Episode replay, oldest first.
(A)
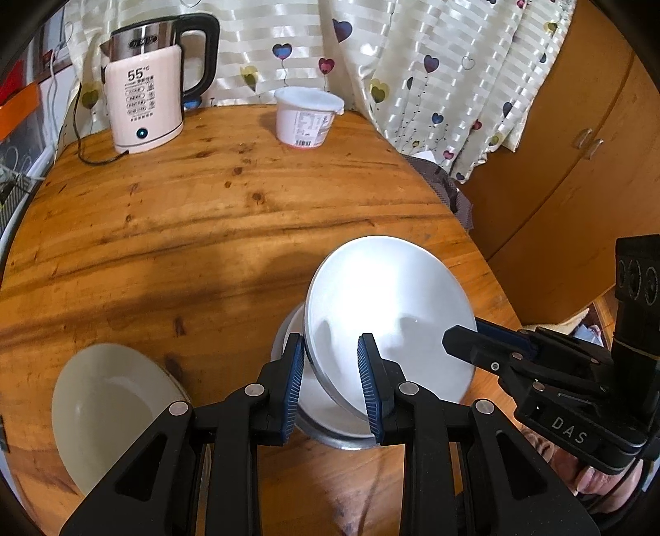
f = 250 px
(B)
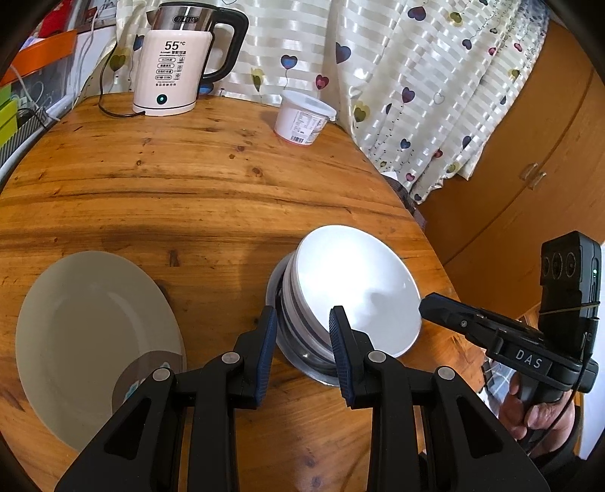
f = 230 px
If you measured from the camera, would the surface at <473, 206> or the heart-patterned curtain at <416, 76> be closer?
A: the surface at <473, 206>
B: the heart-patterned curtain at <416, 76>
B
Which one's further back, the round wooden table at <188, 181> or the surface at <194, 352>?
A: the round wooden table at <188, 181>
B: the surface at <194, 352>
A
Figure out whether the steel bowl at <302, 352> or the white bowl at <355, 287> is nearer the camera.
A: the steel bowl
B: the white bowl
A
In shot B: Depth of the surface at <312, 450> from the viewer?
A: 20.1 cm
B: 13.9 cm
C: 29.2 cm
B
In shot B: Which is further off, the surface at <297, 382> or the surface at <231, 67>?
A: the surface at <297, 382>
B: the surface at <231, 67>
B
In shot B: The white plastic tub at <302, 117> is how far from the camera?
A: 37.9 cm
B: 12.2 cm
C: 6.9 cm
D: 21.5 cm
A
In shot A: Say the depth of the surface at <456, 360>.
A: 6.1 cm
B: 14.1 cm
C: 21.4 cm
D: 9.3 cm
B
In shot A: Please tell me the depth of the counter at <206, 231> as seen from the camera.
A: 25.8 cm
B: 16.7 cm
A
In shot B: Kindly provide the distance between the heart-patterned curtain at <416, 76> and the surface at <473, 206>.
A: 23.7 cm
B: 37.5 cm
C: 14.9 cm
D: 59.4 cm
D
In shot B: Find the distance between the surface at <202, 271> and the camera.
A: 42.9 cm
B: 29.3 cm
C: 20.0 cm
C
